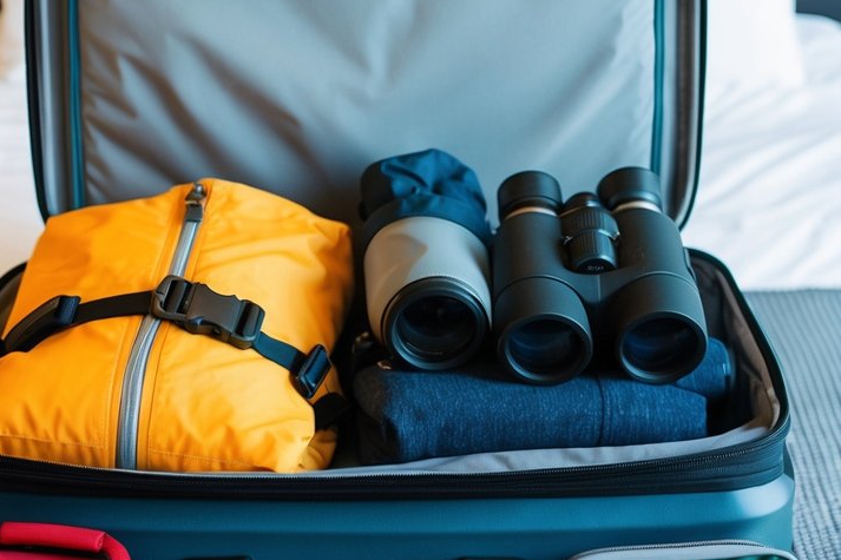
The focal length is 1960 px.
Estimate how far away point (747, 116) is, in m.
1.662
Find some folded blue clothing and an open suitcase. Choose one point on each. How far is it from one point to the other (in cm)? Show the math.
Folded blue clothing: pixel (526, 412), depth ≈ 103.8 cm
Open suitcase: pixel (335, 67), depth ≈ 125.0 cm
Difference across the image ≈ 21.5 cm
Depth difference = 125.0 − 103.8 = 21.2 cm
Total distance = √(difference across the image² + depth difference²) = √(21.5² + 21.2²) = 30.2 cm
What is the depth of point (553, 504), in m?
0.994
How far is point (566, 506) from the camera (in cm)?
99.4
